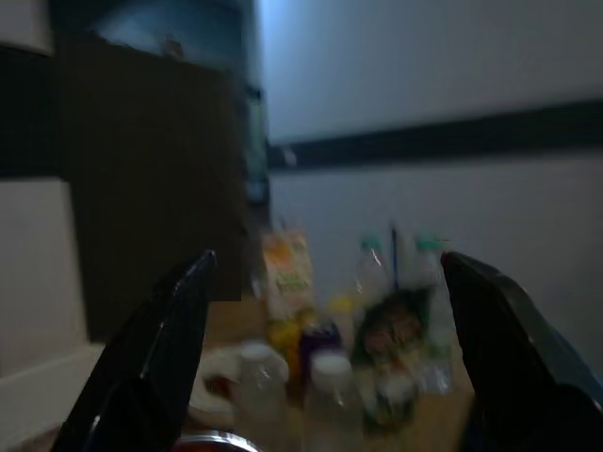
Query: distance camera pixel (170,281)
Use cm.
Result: 8 cm
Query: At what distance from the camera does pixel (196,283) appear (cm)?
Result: 9 cm
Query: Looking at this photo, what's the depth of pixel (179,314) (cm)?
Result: 8 cm
